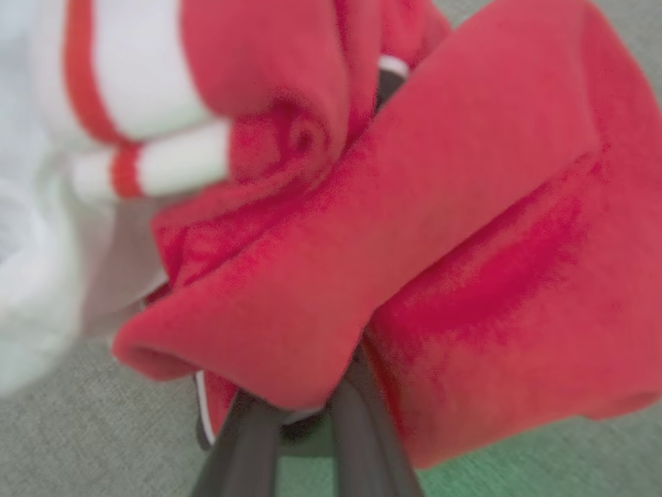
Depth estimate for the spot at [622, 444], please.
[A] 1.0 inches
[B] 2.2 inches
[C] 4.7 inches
C
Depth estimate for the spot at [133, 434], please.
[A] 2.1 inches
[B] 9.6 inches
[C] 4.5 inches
C
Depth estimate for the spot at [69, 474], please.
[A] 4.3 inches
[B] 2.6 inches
A
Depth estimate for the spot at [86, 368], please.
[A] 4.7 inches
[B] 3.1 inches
A
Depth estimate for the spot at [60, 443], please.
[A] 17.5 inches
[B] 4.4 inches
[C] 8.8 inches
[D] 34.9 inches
B
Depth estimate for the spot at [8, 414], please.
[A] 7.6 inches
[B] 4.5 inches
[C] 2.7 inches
B
